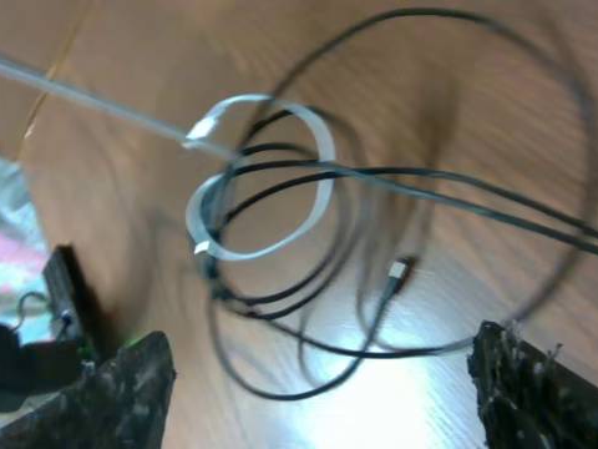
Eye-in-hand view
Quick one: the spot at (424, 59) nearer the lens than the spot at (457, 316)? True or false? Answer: False.
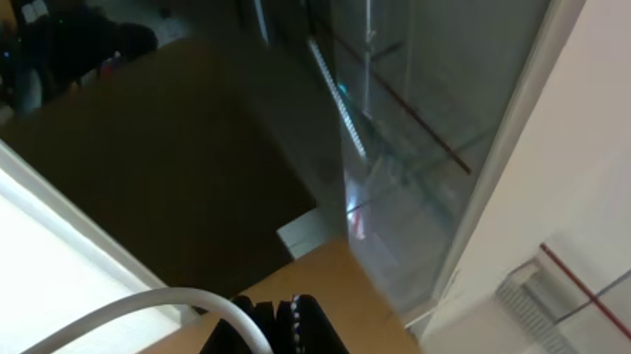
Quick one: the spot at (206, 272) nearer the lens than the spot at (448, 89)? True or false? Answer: True.
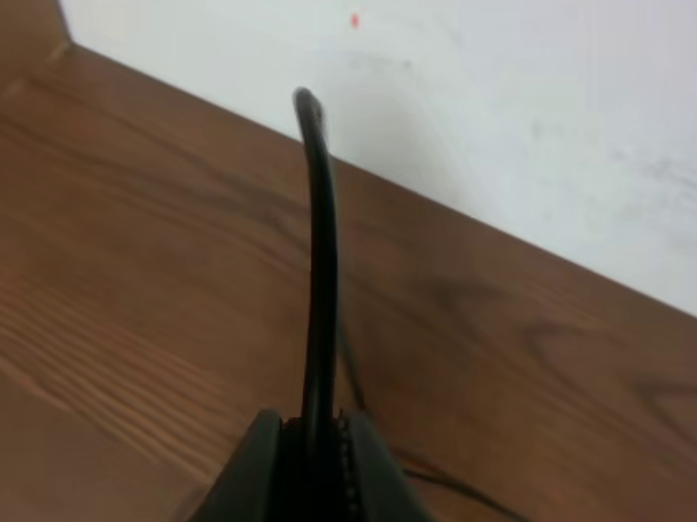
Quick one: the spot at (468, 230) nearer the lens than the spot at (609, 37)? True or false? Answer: False.
